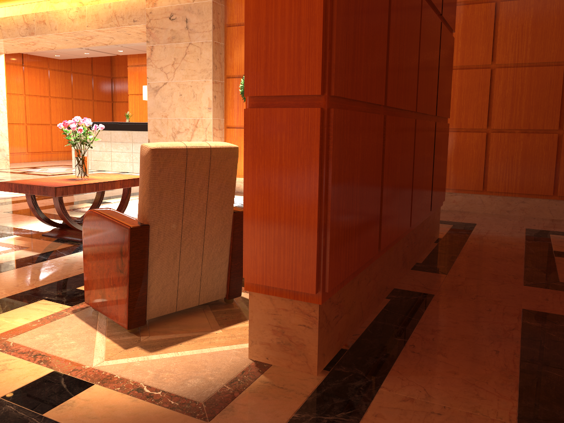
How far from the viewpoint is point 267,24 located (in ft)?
6.42

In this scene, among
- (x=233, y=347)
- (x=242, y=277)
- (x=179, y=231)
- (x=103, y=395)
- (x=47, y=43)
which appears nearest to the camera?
(x=103, y=395)

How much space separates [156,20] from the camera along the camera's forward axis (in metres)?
8.00

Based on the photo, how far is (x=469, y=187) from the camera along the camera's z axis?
6.40 m

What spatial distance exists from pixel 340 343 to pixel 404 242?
1.32m

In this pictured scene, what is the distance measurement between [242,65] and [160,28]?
154 centimetres

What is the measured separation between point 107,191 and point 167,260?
586cm

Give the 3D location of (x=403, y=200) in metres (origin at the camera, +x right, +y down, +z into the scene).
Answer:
(0.79, 0.05, 3.16)

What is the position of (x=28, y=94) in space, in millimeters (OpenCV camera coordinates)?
(-7065, -2722, 13624)

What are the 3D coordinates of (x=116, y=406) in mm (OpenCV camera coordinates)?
(-617, 801, 1820)

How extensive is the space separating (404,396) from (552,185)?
5.01 m

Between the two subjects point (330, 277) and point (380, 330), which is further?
point (380, 330)

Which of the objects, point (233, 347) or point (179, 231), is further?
point (179, 231)

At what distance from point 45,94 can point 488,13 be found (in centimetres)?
1237

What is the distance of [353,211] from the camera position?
7.36 ft

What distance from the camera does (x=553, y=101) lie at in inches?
231

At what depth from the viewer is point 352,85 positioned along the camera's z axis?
6.87 ft

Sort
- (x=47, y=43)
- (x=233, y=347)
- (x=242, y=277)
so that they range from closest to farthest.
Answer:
(x=233, y=347)
(x=242, y=277)
(x=47, y=43)

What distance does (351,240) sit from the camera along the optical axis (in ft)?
7.36

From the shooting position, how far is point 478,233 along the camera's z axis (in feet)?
16.6

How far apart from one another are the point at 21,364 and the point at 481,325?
227cm

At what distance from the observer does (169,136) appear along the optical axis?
26.7ft

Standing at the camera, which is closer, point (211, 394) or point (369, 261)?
point (211, 394)
